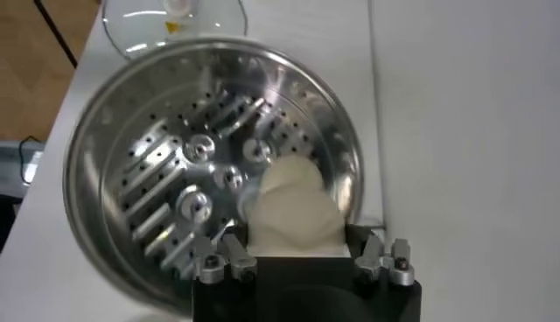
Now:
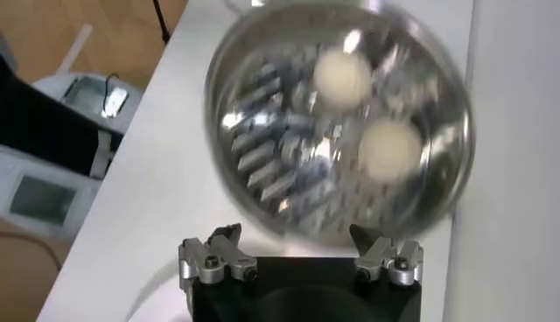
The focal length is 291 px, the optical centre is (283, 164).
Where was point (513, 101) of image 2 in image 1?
[413, 109]
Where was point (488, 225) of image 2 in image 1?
[415, 232]
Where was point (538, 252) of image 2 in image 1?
[455, 254]
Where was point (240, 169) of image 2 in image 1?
[135, 239]
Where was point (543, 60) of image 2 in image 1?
[427, 70]
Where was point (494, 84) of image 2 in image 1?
[397, 95]
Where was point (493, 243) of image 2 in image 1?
[421, 250]
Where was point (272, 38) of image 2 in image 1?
[156, 93]
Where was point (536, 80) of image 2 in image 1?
[426, 89]
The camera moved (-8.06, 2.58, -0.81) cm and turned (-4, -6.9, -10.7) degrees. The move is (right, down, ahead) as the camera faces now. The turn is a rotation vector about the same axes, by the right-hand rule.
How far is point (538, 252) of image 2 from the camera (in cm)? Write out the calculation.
Same point in image 1: (455, 254)
Lens distortion: small
Corrected for the turn = (455, 254) rotated by (4, 6.9, 10.7) degrees = (481, 274)
Parallax in x = 481 - 538 = -57 px
Pixels from centre = 481 - 283 = 198 px
Depth = (focal length * move right - pixels from centre * move ahead) / parallax = (291 * (-8.06) - 198 * (-0.81)) / (-57) = (-2345.46 - (-160.38)) / (-57) = -2185.08 / (-57) = 38.3 cm
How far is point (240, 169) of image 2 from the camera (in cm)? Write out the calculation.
Same point in image 1: (135, 239)
Lens distortion: small
Corrected for the turn = (135, 239) rotated by (4, 6.9, 10.7) degrees = (169, 191)
Parallax in x = 169 - 240 = -71 px
Pixels from centre = 169 - 283 = -114 px
Depth = (focal length * move right - pixels from centre * move ahead) / parallax = (291 * (-8.06) - (-114) * (-0.81)) / (-71) = (-2345.46 - 92.34) / (-71) = -2437.8 / (-71) = 34.3 cm
